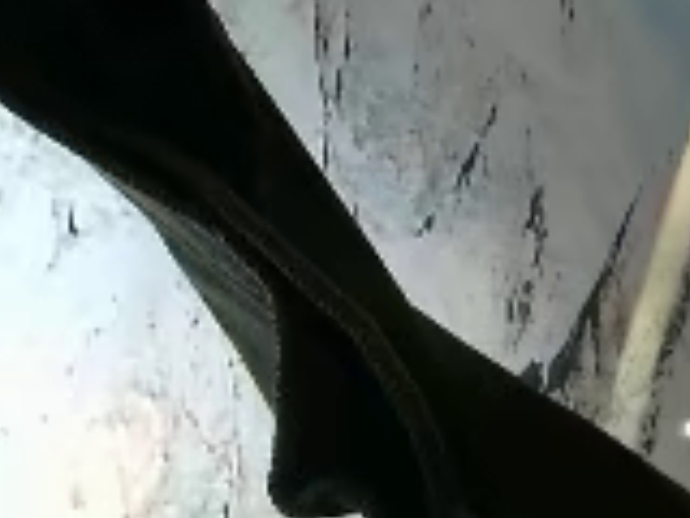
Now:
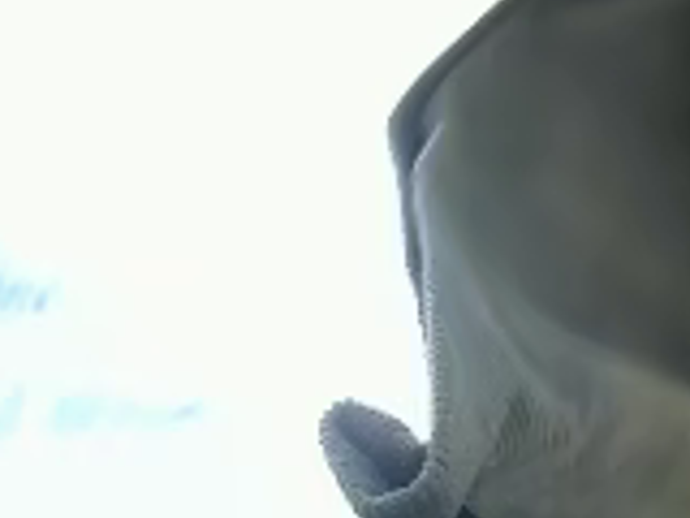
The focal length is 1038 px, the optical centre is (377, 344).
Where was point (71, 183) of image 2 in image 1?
out of view
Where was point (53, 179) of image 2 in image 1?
out of view
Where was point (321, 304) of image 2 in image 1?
out of view
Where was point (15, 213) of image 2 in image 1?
out of view
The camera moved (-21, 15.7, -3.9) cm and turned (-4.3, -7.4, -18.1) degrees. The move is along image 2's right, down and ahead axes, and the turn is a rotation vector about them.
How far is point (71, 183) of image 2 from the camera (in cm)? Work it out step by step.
Match in image 1: out of view, so can't triangulate
Depth ≈ 23.0 cm
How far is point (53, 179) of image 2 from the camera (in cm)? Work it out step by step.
Match in image 1: out of view, so can't triangulate
Depth ≈ 22.8 cm
